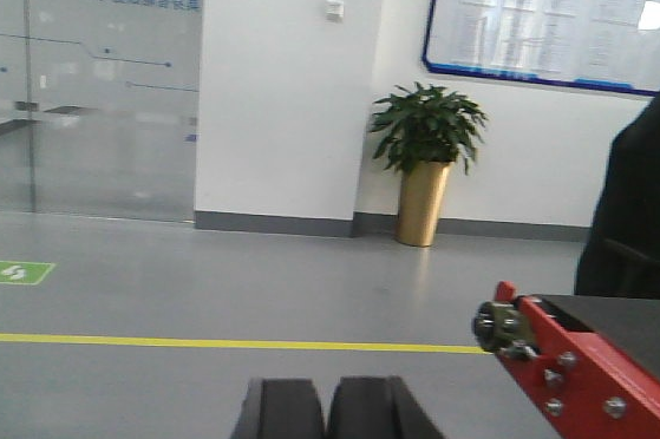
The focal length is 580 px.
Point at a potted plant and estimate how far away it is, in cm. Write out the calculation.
Pixel: (431, 126)
Endpoints: (396, 233), (437, 87)
Size in the image = sqrt((437 - 396)^2 + (233 - 87)^2) = 152 px
True size ≈ 88.4 cm
Depth = focal length * true size / size in the image = 580 * 88.4 / 152 = 337.3 cm
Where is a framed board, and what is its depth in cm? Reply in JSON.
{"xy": [599, 44], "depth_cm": 354.3}
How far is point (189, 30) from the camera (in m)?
3.085
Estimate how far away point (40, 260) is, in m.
2.678
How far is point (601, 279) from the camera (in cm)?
164.5
